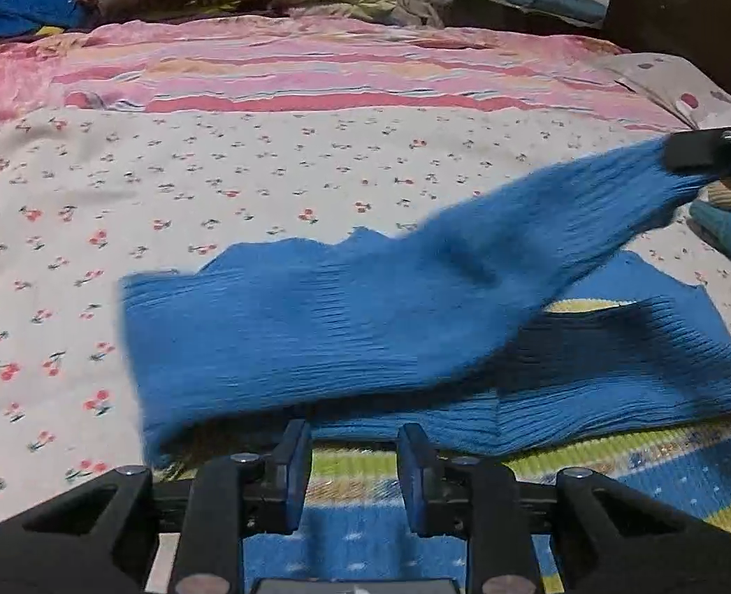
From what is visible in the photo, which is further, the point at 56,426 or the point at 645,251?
the point at 645,251

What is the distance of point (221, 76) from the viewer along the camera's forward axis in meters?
0.66

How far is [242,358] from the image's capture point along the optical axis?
8.94 inches

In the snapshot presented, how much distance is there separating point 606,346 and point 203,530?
0.868 ft

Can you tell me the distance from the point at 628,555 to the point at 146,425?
19.5 cm

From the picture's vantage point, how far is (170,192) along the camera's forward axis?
1.294 feet

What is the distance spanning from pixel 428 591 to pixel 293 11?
171.1 cm

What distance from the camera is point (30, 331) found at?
0.842ft

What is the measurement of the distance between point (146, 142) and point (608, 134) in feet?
2.06

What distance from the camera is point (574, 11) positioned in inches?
55.41

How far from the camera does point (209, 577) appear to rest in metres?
0.06

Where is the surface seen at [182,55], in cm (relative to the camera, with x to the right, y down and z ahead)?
(-29.0, -38.9, 73.5)

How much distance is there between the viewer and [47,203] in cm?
34.4

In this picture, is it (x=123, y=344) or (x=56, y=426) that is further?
(x=123, y=344)

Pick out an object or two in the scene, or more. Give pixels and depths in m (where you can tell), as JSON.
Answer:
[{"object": "sleeve", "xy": [420, 311]}, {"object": "blue sweater", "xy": [629, 388], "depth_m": 0.251}, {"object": "bed", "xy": [70, 177], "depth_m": 0.393}]

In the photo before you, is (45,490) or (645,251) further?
(645,251)

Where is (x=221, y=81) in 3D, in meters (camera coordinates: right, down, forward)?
(-0.192, -0.290, 0.639)

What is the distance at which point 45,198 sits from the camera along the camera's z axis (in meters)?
0.35
